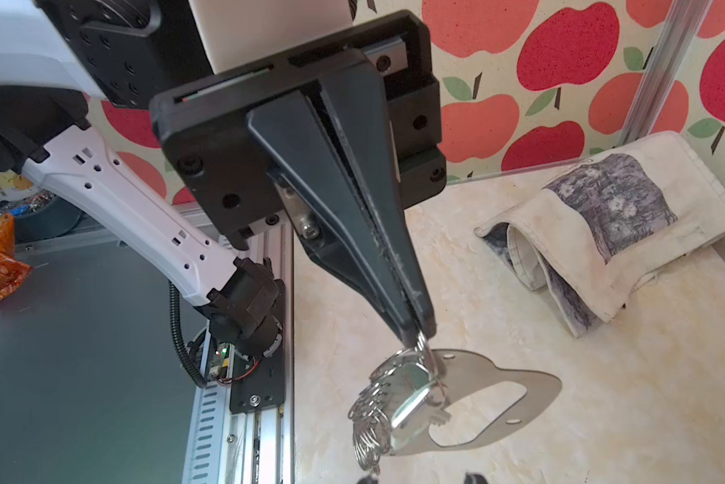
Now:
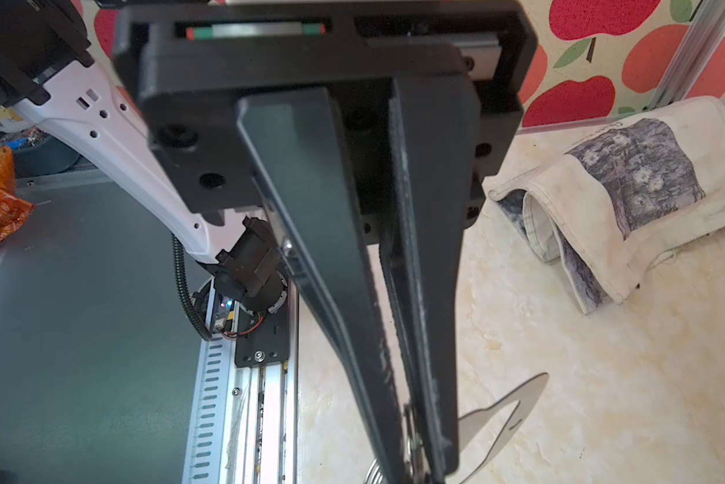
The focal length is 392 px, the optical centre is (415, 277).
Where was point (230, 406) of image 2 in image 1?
[225, 454]
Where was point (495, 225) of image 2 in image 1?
[483, 260]
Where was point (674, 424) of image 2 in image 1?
[676, 440]
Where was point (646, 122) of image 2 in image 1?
[614, 157]
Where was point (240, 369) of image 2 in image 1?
[235, 415]
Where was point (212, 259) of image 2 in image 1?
[204, 299]
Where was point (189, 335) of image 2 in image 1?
[183, 385]
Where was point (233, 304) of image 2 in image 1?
[228, 351]
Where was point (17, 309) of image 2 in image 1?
[8, 370]
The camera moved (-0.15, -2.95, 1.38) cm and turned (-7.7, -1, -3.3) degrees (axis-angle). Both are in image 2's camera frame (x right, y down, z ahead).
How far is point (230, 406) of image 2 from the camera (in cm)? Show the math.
Same point in image 1: (225, 454)
Lens distortion: small, but non-square pixels can throw off triangulation
Depth by eye ≈ 51.1 cm
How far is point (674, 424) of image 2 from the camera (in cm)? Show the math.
Same point in image 1: (676, 440)
Lens distortion: small, but non-square pixels can throw off triangulation
Depth by eye ≈ 49.3 cm
